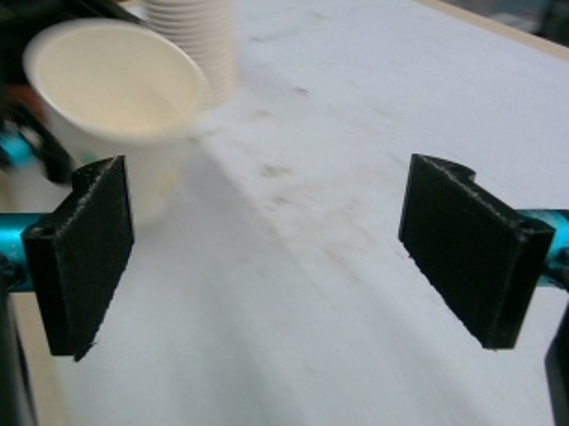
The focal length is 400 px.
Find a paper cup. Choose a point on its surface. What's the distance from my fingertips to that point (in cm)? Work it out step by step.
Where the fingertips would meet: at (266, 226), depth ≈ 11.2 cm
Paper cup: at (115, 80), depth ≈ 19.1 cm
Ahead = object depth - fingertip depth = 19.1 - 11.2 = 7.9 cm
Right of the fingertips ≈ -6.5 cm
Down from the fingertips ≈ -6.5 cm
Total distance = sqrt(ahead^2 + right^2 + down^2) = sqrt(7.9^2 + (-6.5)^2 + (-6.5)^2) = 12.1 cm
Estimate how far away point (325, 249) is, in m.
0.25
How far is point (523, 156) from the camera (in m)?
0.29
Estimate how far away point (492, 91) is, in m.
0.36
